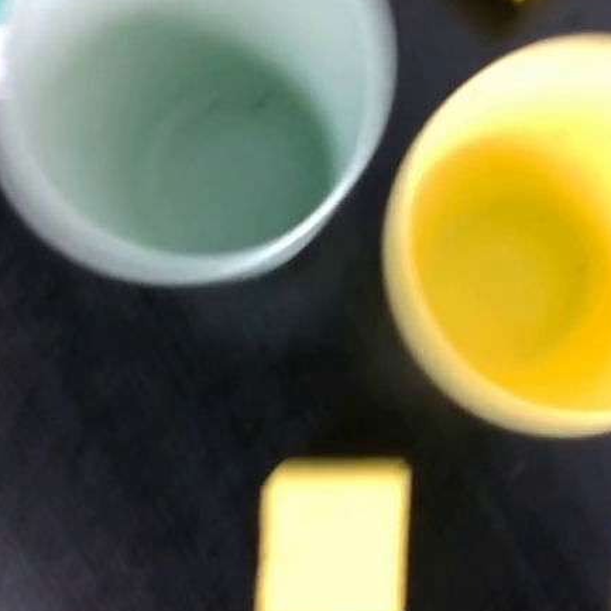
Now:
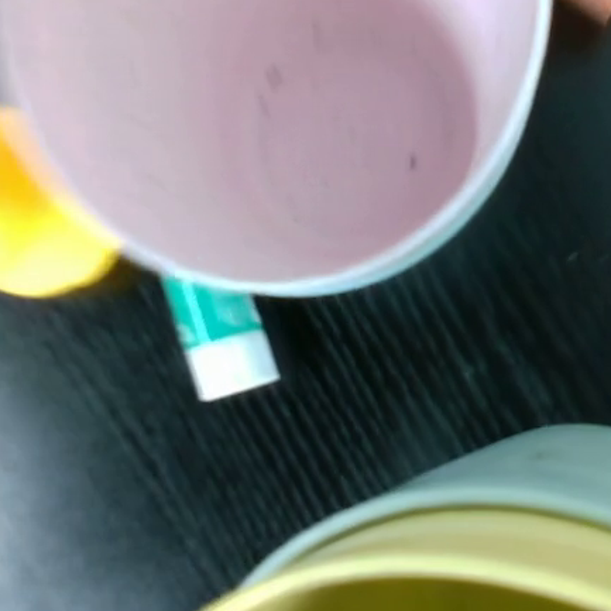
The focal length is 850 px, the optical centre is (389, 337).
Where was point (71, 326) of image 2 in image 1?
out of view
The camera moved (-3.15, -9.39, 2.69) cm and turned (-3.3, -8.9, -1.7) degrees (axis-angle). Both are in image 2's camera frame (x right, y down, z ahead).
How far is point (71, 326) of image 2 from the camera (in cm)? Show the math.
Same point in image 1: out of view, so can't triangulate
Depth by eye ≈ 24.4 cm
